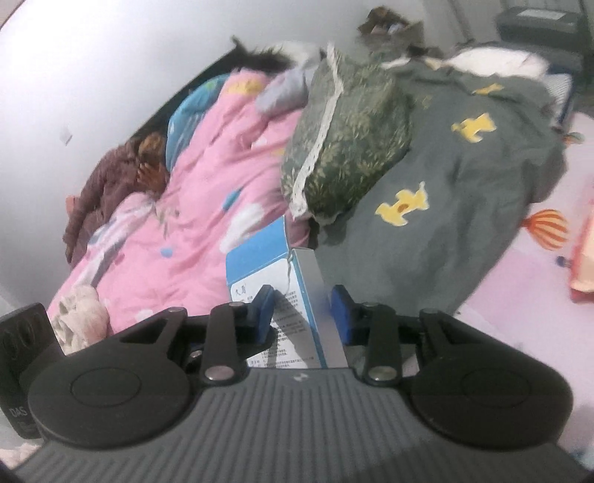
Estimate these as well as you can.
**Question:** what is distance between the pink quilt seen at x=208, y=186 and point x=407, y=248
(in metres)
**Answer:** Best guess: 0.43 metres.

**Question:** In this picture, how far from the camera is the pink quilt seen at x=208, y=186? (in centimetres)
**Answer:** I'd say 57 centimetres.

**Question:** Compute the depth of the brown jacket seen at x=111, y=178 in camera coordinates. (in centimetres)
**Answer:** The depth is 106 centimetres.

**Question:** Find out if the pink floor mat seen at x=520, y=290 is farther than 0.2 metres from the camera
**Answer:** yes

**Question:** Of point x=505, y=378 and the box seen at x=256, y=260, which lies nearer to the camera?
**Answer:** Point x=505, y=378 is closer to the camera.

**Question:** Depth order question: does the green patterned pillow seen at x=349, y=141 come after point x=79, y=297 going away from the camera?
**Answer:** no

